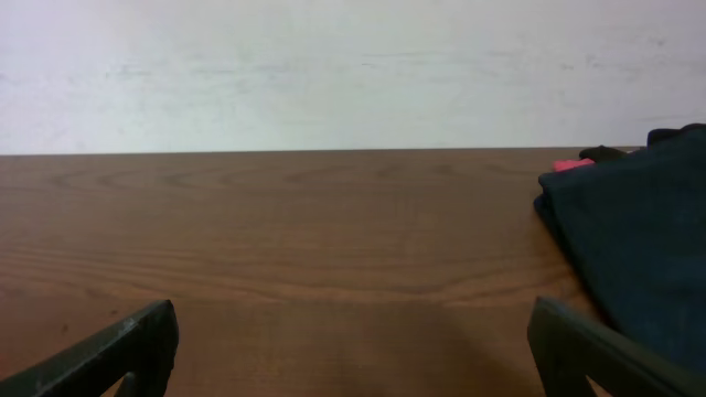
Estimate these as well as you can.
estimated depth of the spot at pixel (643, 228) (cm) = 31.8
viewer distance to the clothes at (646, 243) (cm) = 30.4
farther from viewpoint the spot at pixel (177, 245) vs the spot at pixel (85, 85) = spot at pixel (85, 85)
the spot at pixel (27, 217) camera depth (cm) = 47.4
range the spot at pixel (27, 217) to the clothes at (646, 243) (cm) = 70.8
